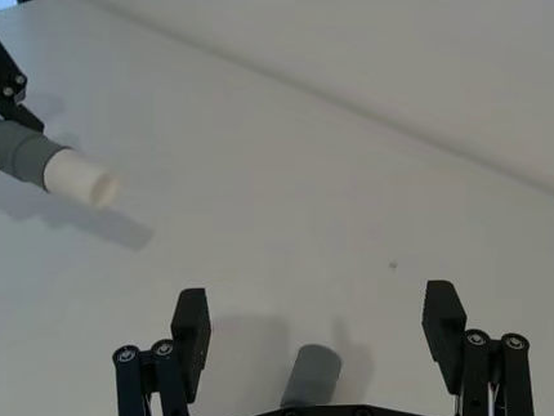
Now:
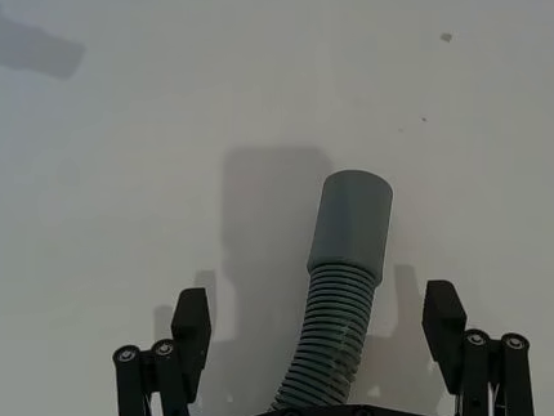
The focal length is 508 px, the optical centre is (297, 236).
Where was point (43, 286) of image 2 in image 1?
[108, 395]
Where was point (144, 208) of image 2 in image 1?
hidden
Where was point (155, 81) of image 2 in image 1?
[202, 269]
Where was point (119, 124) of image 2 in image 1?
[175, 294]
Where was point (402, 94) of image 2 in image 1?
[360, 304]
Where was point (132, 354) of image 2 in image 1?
on the gripper
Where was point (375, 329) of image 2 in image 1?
out of view
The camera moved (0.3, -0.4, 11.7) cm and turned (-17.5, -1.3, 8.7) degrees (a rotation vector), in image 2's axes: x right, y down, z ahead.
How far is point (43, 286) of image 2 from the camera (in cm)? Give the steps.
In image 1: (108, 395)
Lens distortion: small
With the camera's turn undone = (108, 395) rotated by (17.5, 1.3, -8.7) degrees = (144, 259)
Parallax in x = 144 - 43 = 101 px
Pixels from centre = 144 - 297 = -153 px
Depth = (focal length · move right - pixels from centre · move ahead) / parallax = (508 · 0.3 - (-153) · 11.7) / 101 = (152.4 - (-1790.1)) / 101 = 1942.5 / 101 = 19.2 cm
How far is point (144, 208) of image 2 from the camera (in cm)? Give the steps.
In image 1: hidden, so can't triangulate
Depth ≈ 20.4 cm
